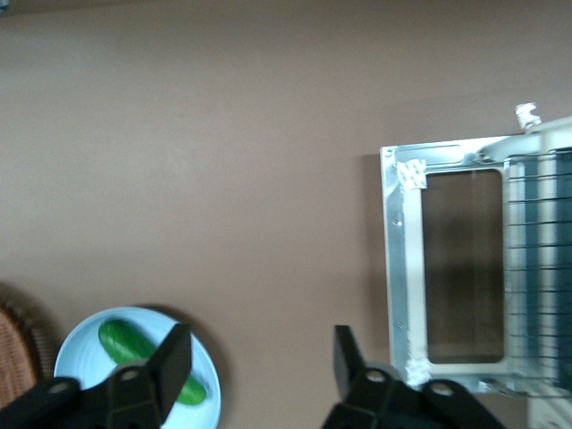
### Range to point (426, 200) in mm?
~418 mm

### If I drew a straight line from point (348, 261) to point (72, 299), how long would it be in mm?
~378 mm

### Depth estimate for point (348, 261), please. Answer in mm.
~434 mm

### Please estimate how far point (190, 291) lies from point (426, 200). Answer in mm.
~322 mm

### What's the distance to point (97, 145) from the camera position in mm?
~446 mm

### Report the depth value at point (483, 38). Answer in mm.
~395 mm

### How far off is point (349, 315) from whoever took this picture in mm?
~440 mm

